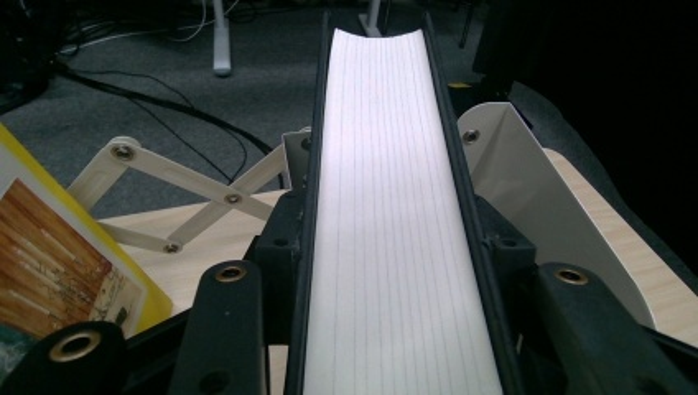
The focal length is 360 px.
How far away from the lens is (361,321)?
2.92 inches

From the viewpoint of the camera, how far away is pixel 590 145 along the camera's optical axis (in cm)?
125.6

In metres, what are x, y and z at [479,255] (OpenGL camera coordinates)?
(0.029, -0.013, -0.079)

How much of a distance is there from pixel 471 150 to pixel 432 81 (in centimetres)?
7.8

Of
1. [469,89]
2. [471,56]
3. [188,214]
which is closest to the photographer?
[188,214]

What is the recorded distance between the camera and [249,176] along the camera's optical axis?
0.639ft

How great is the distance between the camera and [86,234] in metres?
0.17

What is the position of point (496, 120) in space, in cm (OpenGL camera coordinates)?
(7.5, 3.9, -18.2)

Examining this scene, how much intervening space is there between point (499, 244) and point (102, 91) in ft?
5.34

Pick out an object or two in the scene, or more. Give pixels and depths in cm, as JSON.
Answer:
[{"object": "white page block", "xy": [395, 247], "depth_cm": 8.4}]

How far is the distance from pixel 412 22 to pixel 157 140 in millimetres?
1492

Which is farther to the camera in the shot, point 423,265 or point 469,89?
point 469,89

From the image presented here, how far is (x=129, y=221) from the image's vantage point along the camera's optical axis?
305 millimetres

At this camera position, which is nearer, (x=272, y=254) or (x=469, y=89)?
(x=272, y=254)

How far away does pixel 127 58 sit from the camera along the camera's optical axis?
58.17 inches

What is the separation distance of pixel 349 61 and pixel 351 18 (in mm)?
1999

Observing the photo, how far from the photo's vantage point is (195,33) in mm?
1623

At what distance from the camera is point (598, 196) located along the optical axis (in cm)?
39.0
